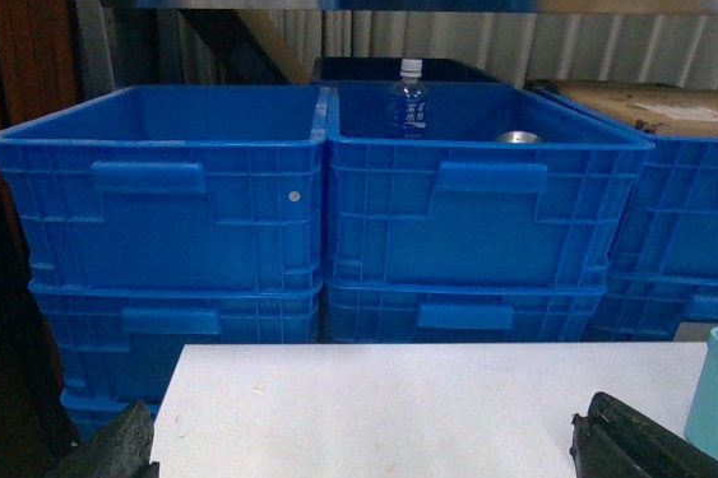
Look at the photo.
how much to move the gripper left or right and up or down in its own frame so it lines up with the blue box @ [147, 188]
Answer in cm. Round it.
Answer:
left: 16 / down: 7
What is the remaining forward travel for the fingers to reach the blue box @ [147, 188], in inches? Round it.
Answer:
15
